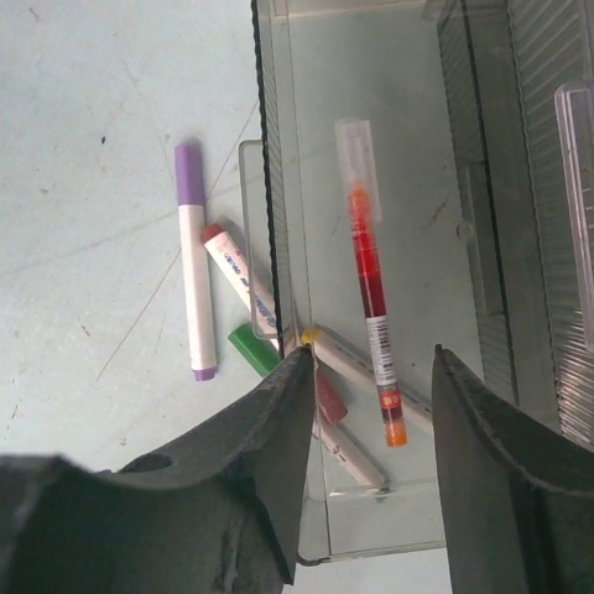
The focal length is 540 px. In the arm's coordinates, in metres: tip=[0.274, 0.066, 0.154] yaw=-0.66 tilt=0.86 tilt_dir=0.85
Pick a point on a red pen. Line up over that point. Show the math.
Red pen: pixel (353, 129)
Going straight down, the gripper lands at: (355, 319)
Offset right in the picture: about -0.003 m
Offset up in the picture: about 0.082 m
Picture right, in the arm's axes = (cos(yaw), sin(yaw)) = (cos(-0.66), sin(-0.66)) = (0.790, -0.613)
Picture up, in the arm's axes = (-sin(yaw), cos(yaw)) = (0.613, 0.790)
Move = offset right * picture right + offset up * picture up = -0.003 * (0.790, -0.613) + 0.082 * (0.613, 0.790) = (0.048, 0.067) m
Goal = tip + move = (0.274, 0.066) + (0.048, 0.067) = (0.322, 0.133) m
Length of the move = sqrt(0.048^2 + 0.067^2) = 0.082 m
Lined up to begin with (within 0.02 m)? 0.082 >= 0.02, so no
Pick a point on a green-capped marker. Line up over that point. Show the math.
Green-capped marker: pixel (255, 349)
Going straight down, the gripper lands at: (355, 319)
Offset right in the picture: about -0.053 m
Offset up in the picture: about -0.015 m
Picture right, in the arm's axes = (cos(yaw), sin(yaw)) = (cos(-0.66), sin(-0.66)) = (0.790, -0.613)
Picture up, in the arm's axes = (-sin(yaw), cos(yaw)) = (0.613, 0.790)
Move = offset right * picture right + offset up * picture up = -0.053 * (0.790, -0.613) + (-0.015) * (0.613, 0.790) = (-0.051, 0.021) m
Goal = tip + move = (0.274, 0.066) + (-0.051, 0.021) = (0.223, 0.087) m
Length of the move = sqrt((-0.051)^2 + 0.021^2) = 0.055 m
Lined up to begin with (within 0.02 m)? 0.055 >= 0.02, so no
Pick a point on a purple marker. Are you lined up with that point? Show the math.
Purple marker: pixel (189, 160)
Going straight down, the gripper lands at: (355, 319)
Offset right in the picture: about -0.086 m
Offset up in the picture: about 0.083 m
Picture right, in the arm's axes = (cos(yaw), sin(yaw)) = (cos(-0.66), sin(-0.66)) = (0.790, -0.613)
Picture up, in the arm's axes = (-sin(yaw), cos(yaw)) = (0.613, 0.790)
Move = offset right * picture right + offset up * picture up = -0.086 * (0.790, -0.613) + 0.083 * (0.613, 0.790) = (-0.017, 0.118) m
Goal = tip + move = (0.274, 0.066) + (-0.017, 0.118) = (0.257, 0.184) m
Length of the move = sqrt((-0.017)^2 + 0.118^2) = 0.119 m
Lined up (within 0.02 m)? 0.119 >= 0.02, so no
